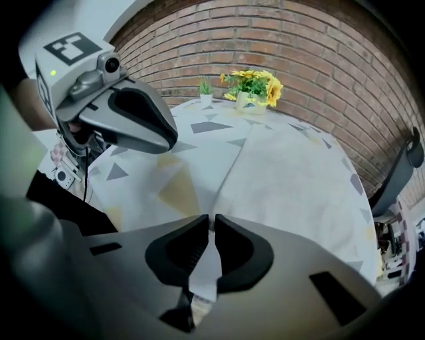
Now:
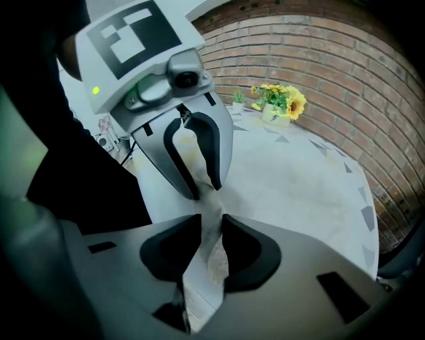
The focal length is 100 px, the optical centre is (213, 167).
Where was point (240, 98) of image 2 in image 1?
[207, 89]
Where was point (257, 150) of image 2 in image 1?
[256, 150]
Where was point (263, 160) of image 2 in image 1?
[268, 162]
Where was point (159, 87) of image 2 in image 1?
moved
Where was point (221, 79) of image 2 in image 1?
[179, 70]
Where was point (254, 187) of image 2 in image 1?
[277, 200]
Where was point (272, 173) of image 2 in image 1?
[283, 176]
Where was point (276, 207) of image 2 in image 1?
[302, 212]
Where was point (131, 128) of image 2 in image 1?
moved
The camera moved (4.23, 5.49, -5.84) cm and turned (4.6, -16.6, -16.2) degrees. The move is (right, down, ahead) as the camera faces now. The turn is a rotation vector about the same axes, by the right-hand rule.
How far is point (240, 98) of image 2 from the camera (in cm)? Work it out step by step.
Same point in image 1: (207, 89)
Lens distortion: too large to triangulate
Depth by eye ~ 43.6 cm
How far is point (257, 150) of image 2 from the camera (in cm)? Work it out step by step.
Same point in image 1: (256, 150)
Lens distortion: small
Without the rotation = (256, 150) rotated by (-4.6, 16.6, 16.2) degrees = (298, 175)
Parallax in x = 298 - 257 = 41 px
Pixels from centre = 298 - 213 = 85 px
Depth = (focal length * move right - pixels from centre * move ahead) / parallax = (100 * 4.23 - 85 * (-5.84)) / 41 = (423 - (-496.4)) / 41 = 919.4 / 41 = 22.4 cm
